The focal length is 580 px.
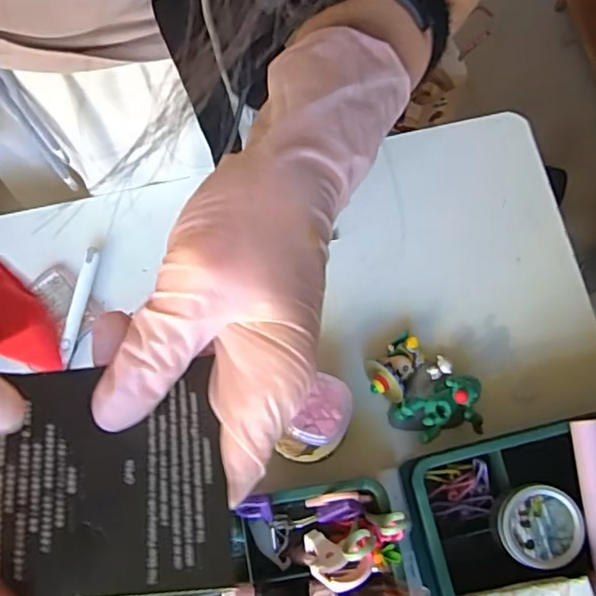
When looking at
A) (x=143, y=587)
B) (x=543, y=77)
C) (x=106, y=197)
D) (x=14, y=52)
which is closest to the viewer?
(x=143, y=587)

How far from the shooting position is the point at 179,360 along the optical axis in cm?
18.5

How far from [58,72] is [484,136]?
41.4 centimetres

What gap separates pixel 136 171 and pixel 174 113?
12.0 cm

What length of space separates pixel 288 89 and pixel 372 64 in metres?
0.045

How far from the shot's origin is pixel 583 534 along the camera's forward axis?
1.354 feet

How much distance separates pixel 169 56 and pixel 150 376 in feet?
0.939

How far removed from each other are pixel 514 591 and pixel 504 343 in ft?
0.768

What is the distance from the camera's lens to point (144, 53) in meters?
0.396

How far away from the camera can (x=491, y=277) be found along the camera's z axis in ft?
1.880

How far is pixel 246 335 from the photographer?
0.601 feet

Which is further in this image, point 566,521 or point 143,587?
point 566,521

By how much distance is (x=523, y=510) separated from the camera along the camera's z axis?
1.383 ft

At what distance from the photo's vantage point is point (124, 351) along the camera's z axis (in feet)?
0.598

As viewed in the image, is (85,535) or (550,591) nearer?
(85,535)

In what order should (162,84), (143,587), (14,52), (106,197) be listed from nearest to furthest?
1. (143,587)
2. (14,52)
3. (162,84)
4. (106,197)

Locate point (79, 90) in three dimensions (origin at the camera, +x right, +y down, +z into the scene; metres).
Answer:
(-0.154, -0.145, 0.427)

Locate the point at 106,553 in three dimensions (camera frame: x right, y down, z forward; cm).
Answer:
(-5.6, 7.5, 16.4)

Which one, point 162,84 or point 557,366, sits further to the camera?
point 557,366

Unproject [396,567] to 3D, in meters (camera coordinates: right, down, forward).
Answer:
(0.075, 0.204, 0.422)

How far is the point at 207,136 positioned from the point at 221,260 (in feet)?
1.189

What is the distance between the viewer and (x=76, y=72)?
1.346 feet

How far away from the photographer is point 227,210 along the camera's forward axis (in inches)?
7.21
